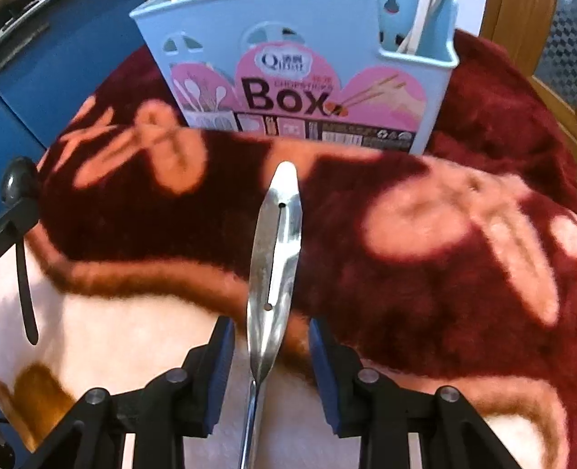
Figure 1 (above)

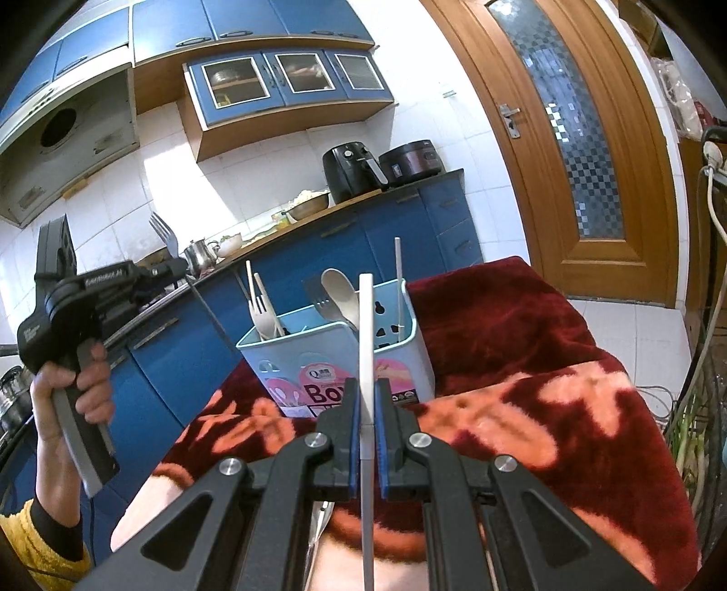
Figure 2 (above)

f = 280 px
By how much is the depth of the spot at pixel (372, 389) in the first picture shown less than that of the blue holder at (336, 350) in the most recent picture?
17.6 centimetres
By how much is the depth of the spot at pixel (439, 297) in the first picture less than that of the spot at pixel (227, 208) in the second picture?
98.7 centimetres
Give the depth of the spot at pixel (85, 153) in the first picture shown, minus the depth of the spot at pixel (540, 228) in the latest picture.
-94.9 centimetres
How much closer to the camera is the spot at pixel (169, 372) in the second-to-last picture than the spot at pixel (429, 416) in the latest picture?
15.9 centimetres
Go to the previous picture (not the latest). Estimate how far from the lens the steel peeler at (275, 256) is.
13.3 centimetres
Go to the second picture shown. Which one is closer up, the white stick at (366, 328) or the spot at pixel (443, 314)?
the white stick at (366, 328)
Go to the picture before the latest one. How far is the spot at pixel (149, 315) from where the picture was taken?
13.1 centimetres
